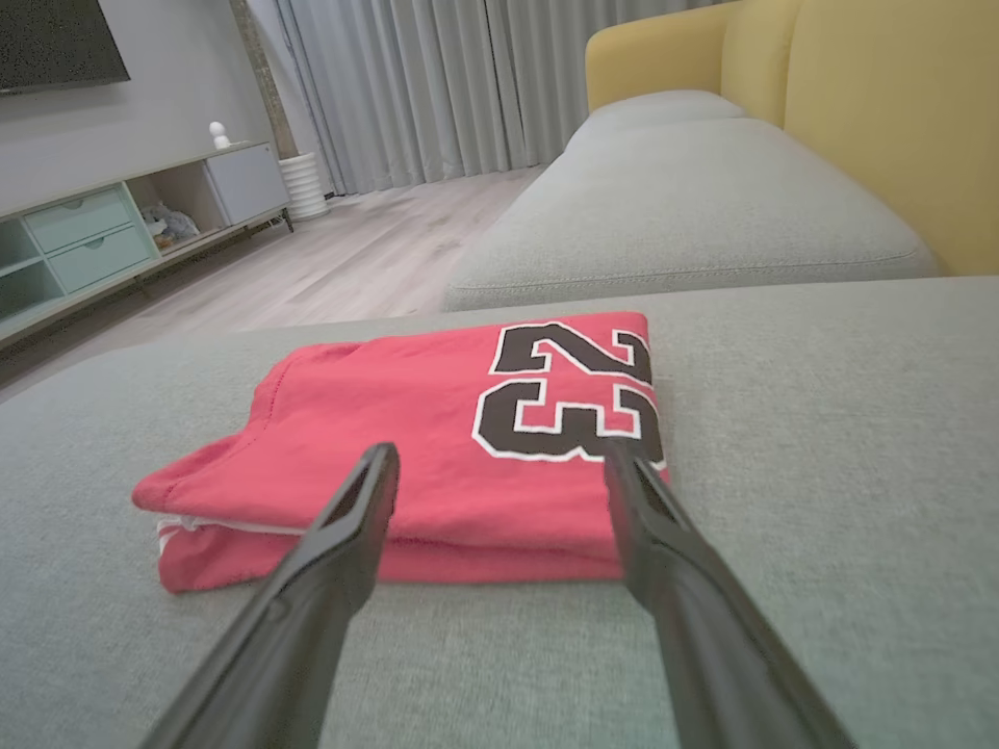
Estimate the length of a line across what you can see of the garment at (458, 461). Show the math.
Real size ≈ 21.6 cm
Endpoints: (133, 498), (658, 439)
Apparent size = √((658 - 133)² + (498 - 439)²) = 528 px
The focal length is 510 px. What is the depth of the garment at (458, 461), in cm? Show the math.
Distance from the camera = focal length · real size / apparent size = 510 · 21.6 / 528 = 20.9 cm
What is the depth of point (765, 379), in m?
0.260
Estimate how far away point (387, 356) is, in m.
0.281
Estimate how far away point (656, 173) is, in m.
0.792
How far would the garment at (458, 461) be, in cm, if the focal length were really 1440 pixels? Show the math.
Distance from the camera = focal length · real size / apparent size = 1440 · 21.6 / 528 = 58.9 cm
